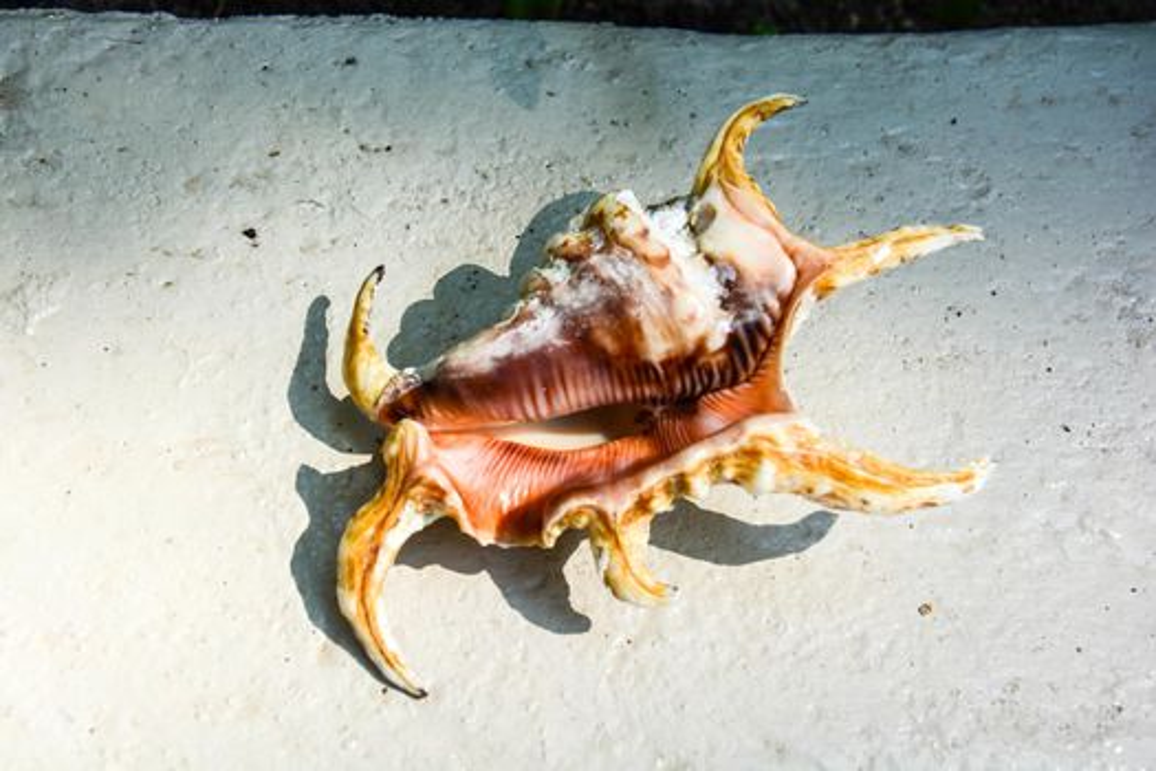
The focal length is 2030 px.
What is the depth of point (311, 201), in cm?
47.9
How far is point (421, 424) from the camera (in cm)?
42.9
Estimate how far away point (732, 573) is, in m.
0.437
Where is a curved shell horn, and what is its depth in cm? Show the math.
Position in the image: (382, 551)
Endpoints: (373, 661), (401, 421)
Span in pixels = √((401 − 373)² + (661 − 421)²) = 242 px
Physical span ≈ 4.9 cm
Depth = focal length × physical span / span in pixels = 2030 × 4.9 / 242 = 41.1 cm
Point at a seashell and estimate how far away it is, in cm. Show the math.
Position in the image: (624, 391)
Endpoints: (342, 540), (972, 227)
Span in pixels = √((972 − 342)² + (540 − 227)²) = 703 px
Physical span ≈ 14.7 cm
Depth = focal length × physical span / span in pixels = 2030 × 14.7 / 703 = 42.4 cm
